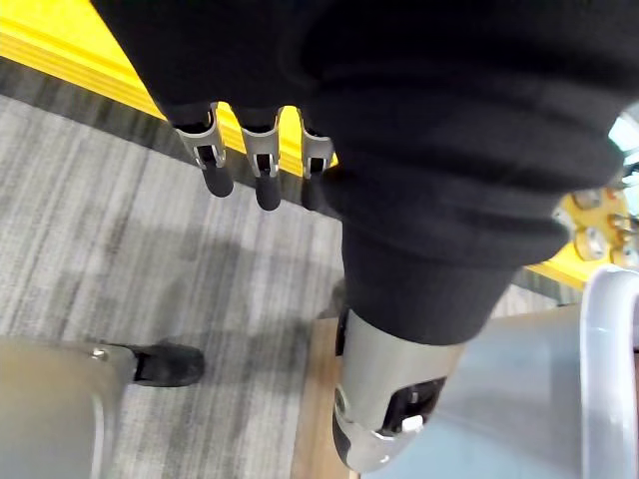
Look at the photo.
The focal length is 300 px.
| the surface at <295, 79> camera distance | 7 cm |
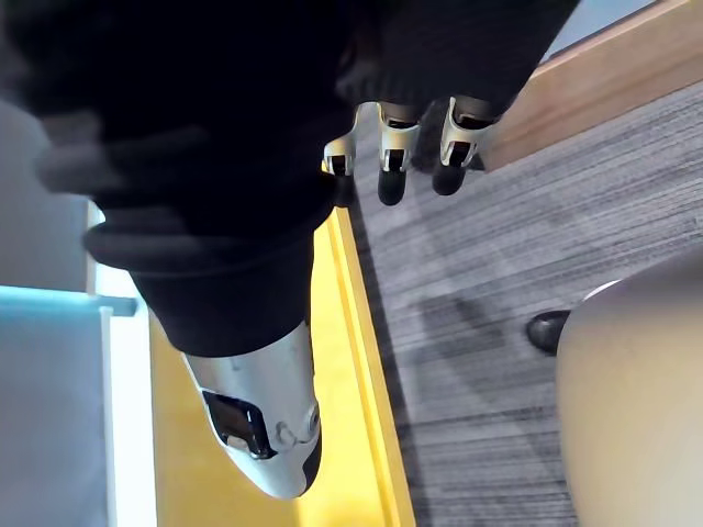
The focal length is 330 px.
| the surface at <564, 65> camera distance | 41 cm |
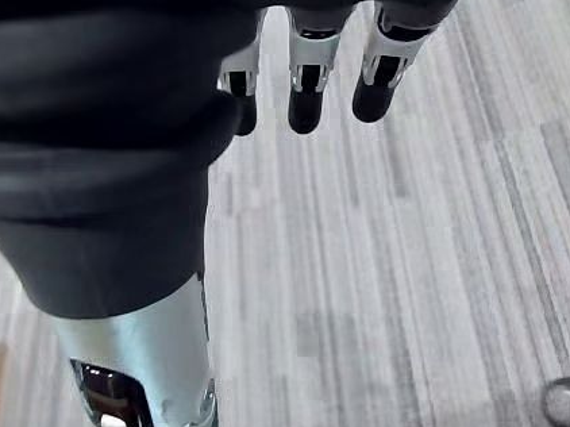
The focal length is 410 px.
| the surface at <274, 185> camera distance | 77 cm |
